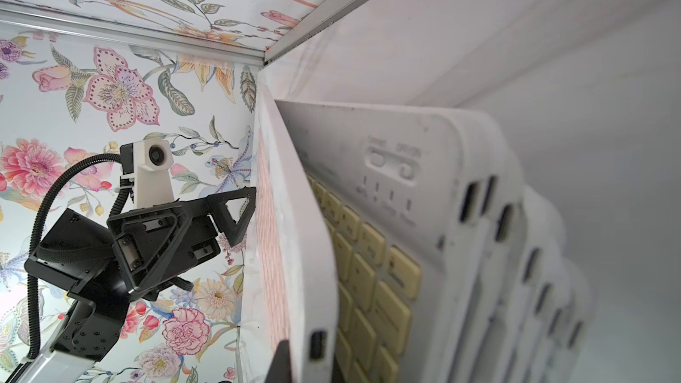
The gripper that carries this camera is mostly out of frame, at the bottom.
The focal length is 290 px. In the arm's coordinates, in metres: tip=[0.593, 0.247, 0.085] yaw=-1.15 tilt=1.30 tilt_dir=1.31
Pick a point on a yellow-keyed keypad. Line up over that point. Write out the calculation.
Yellow-keyed keypad: pixel (367, 287)
Where the gripper would land: (357, 353)
Gap right in the picture ≈ 0.010 m
Gap up in the picture ≈ 0.022 m
Picture right, in the arm's axes = (cos(yaw), sin(yaw)) = (cos(-1.15), sin(-1.15)) = (0.408, -0.913)
Picture up, in the arm's axes = (-sin(yaw), cos(yaw)) = (0.913, 0.408)
Move = gap right * picture right + gap up * picture up = 0.010 * (0.408, -0.913) + 0.022 * (0.913, 0.408) = (0.024, 0.000) m
Target = tip + move = (0.593, 0.247) + (0.024, 0.000) = (0.617, 0.247) m
Distance to move = sqrt(0.024^2 + 0.000^2) = 0.024 m
Already lined up (within 0.02 m)? 0.024 >= 0.02, so no
